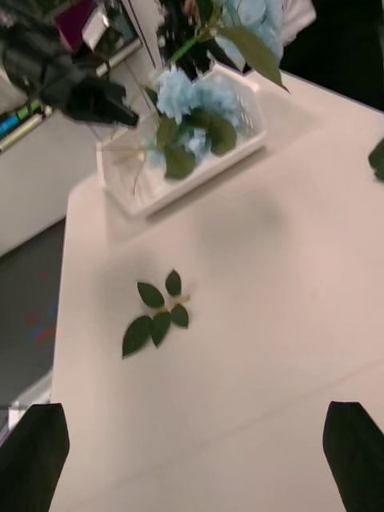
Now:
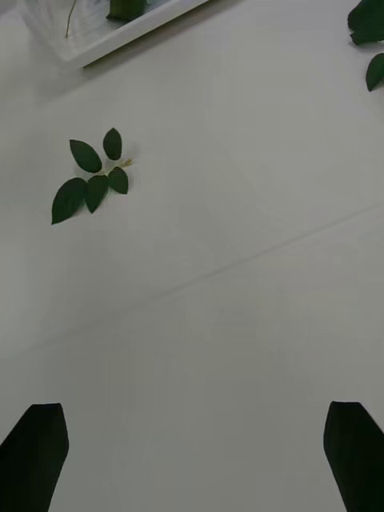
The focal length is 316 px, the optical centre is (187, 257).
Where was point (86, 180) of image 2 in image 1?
[152, 317]
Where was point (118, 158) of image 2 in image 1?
[179, 295]
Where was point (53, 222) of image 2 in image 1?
[123, 356]
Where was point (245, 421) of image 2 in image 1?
out of view
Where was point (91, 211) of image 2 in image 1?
[156, 345]
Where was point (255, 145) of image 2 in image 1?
[300, 278]
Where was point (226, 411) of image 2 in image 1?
out of view
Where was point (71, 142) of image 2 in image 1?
[138, 284]
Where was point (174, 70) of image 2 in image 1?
[221, 214]
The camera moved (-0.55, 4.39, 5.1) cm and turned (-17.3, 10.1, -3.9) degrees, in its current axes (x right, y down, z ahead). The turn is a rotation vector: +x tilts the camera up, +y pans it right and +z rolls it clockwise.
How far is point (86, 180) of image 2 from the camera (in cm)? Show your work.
Match in image 1: (152, 317)
Lens distortion: small
With the camera's turn undone = (152, 317) rotated by (17.3, -10.1, 3.9) degrees = (93, 216)
Parallax in y = 216 - 180 = 36 px
Pixels from centre = 216 - 257 = -41 px
Depth = (focal length · move down - pixels from centre · move ahead) / parallax = (316 · 4.39 - (-41) · 5.1) / 36 = (1387.24 - (-209.1)) / 36 = 1596.34 / 36 = 44.3 cm
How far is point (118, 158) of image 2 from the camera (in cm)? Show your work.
Match in image 1: (179, 295)
Lens distortion: small
With the camera's turn undone = (179, 295) rotated by (17.3, -10.1, 3.9) degrees = (122, 196)
Parallax in y = 196 - 158 = 38 px
Pixels from centre = 196 - 257 = -61 px
Depth = (focal length · move down - pixels from centre · move ahead) / parallax = (316 · 4.39 - (-61) · 5.1) / 38 = (1387.24 - (-311.1)) / 38 = 1698.34 / 38 = 44.7 cm
